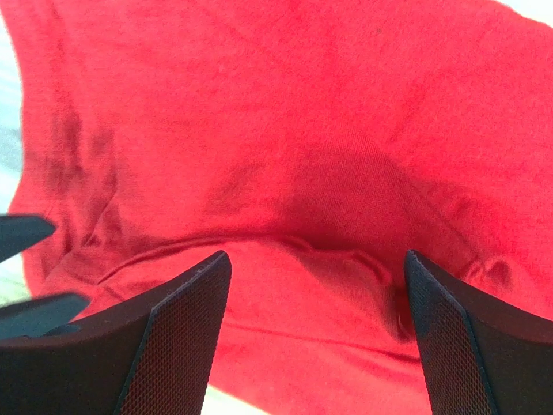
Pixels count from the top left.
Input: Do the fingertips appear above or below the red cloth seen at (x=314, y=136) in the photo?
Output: below
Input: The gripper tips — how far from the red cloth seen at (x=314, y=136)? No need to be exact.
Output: 0.05 metres
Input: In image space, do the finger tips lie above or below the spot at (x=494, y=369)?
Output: above
